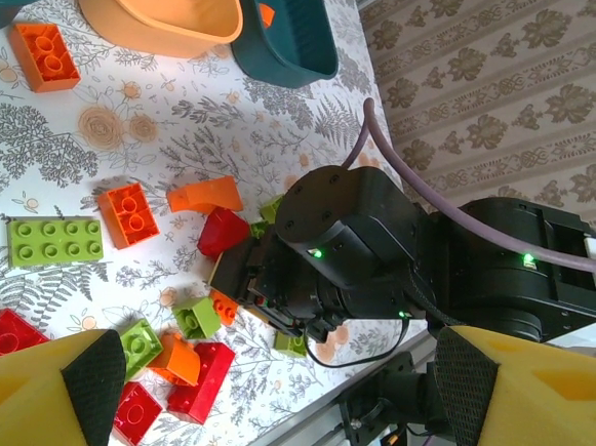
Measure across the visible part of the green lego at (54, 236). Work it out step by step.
True size ≈ 3.2 cm
Edge pixels: (53, 219), (56, 262)
Size in pixels = √((56 - 53)² + (262 - 219)²) = 43 px
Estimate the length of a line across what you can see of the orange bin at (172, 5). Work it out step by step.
True size ≈ 16.2 cm
Edge pixels: (80, 5), (239, 5)
Size in pixels = 239 - 80 = 159 px
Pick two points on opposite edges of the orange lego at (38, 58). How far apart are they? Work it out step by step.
True size ≈ 3.6 cm
Edge pixels: (21, 66), (64, 47)
Size in pixels = √((64 - 21)² + (66 - 47)²) = 47 px
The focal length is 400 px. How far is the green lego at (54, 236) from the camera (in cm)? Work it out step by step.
Depth = focal length · true size / size in pixels = 400 · 3.2 / 43 = 29.8 cm
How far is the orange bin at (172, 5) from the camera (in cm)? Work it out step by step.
Depth = focal length · true size / size in pixels = 400 · 16.2 / 159 = 40.8 cm
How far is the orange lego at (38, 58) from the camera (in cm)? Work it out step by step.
Depth = focal length · true size / size in pixels = 400 · 3.6 / 47 = 30.6 cm
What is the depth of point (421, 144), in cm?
83.5
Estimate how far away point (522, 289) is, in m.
0.210
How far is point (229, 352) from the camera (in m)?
0.353
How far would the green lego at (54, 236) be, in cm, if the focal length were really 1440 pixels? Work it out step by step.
Depth = focal length · true size / size in pixels = 1440 · 3.2 / 43 = 107.2 cm
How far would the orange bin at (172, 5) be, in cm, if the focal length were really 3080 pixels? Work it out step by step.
Depth = focal length · true size / size in pixels = 3080 · 16.2 / 159 = 313.8 cm
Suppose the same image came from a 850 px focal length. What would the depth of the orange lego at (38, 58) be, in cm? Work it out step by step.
Depth = focal length · true size / size in pixels = 850 · 3.6 / 47 = 65.1 cm
